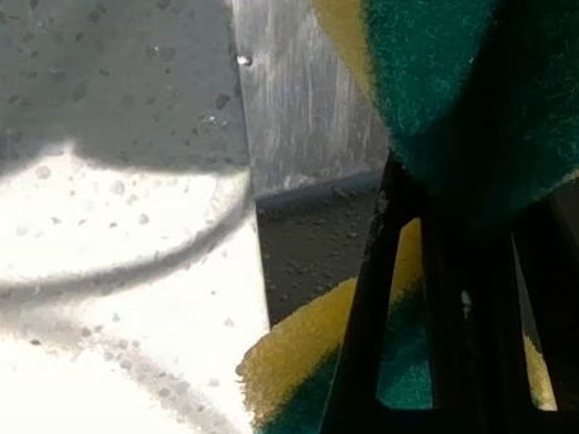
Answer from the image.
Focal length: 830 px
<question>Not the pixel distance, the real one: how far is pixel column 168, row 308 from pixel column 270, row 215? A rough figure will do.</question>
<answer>0.24 m or so.</answer>
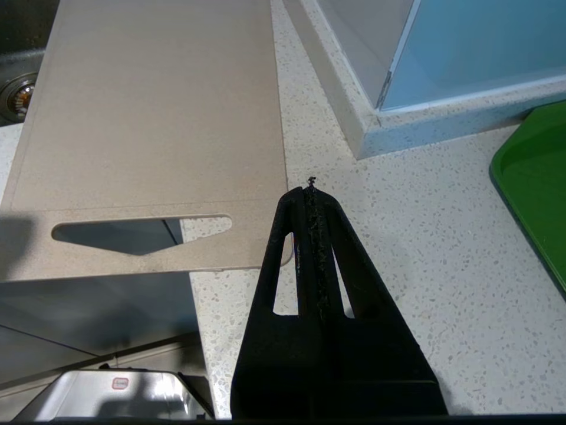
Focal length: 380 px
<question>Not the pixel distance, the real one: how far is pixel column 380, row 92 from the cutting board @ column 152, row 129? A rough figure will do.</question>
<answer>0.22 m or so.</answer>
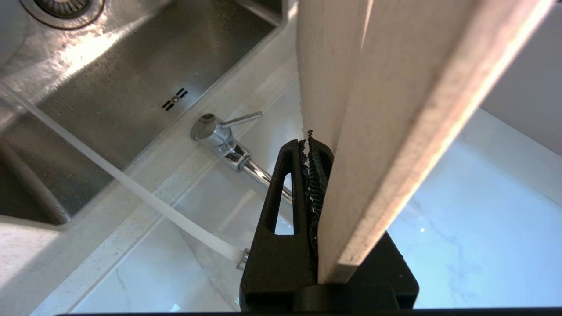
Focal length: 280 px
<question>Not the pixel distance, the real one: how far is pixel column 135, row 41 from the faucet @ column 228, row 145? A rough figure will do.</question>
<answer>0.26 m or so.</answer>
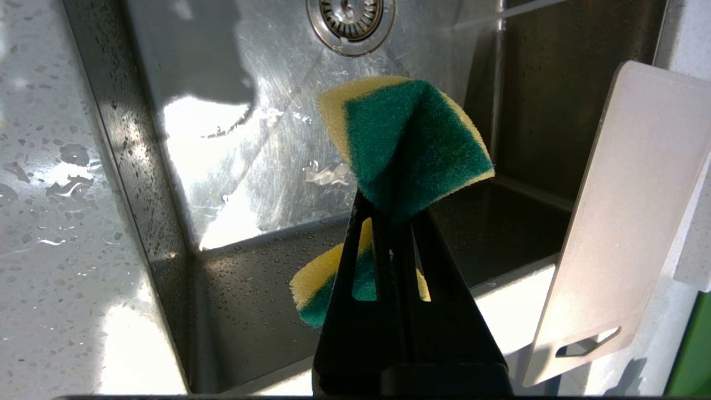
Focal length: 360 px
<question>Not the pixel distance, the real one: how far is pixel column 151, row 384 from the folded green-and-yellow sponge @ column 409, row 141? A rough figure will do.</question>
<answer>0.22 m or so.</answer>
